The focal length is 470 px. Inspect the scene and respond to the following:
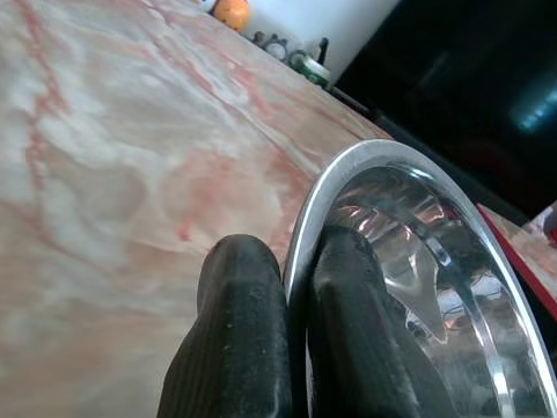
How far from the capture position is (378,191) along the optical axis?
0.153 meters

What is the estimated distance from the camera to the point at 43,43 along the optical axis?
0.381 meters

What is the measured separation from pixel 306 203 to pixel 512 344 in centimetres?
13.8

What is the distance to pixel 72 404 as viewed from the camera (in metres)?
0.177

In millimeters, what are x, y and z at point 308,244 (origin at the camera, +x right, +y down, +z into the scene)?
(6, 7, 91)

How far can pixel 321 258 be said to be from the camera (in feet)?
0.290

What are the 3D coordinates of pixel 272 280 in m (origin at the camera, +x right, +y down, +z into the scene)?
(-0.001, 0.012, 0.079)

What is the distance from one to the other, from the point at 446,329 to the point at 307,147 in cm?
41.3

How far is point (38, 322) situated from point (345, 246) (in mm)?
163

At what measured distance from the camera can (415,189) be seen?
0.161m

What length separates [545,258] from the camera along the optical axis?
993 mm

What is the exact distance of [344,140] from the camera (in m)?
0.709

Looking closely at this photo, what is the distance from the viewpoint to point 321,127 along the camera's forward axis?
68.8 centimetres

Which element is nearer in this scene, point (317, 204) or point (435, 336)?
point (317, 204)

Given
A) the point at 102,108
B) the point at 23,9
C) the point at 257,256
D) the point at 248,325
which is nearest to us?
the point at 248,325

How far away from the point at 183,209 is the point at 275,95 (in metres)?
0.385

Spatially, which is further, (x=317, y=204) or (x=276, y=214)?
(x=276, y=214)

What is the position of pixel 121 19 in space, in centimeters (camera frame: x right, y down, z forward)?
(-17.9, -21.6, 53.1)

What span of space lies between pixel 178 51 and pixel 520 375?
50.5cm

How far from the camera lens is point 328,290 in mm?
75

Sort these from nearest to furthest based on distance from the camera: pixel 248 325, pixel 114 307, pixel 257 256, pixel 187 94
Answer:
pixel 248 325 < pixel 257 256 < pixel 114 307 < pixel 187 94

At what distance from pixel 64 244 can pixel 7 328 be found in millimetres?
60
